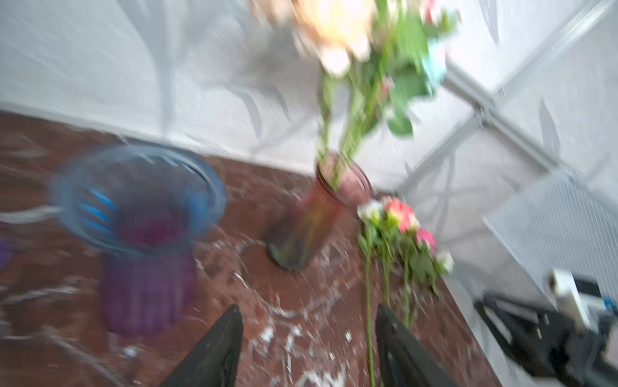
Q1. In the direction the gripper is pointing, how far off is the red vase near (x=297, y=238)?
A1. Roughly 24.7 cm.

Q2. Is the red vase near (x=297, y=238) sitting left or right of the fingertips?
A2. Left.

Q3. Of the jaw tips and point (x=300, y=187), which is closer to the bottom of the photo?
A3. The jaw tips.

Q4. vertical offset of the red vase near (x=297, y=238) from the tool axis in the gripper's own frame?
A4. Down 15.5 cm.

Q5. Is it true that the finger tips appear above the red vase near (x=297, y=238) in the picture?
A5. No.

